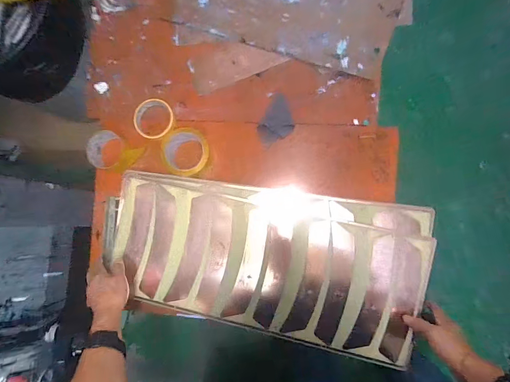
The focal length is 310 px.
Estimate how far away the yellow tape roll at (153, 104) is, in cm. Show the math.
Edges: (132, 118), (174, 118)
True size ≈ 9.3 cm
Size in the image = 174 - 132 = 42 px
Depth = focal length × true size / size in the image = 310 × 9.3 / 42 = 68.6 cm
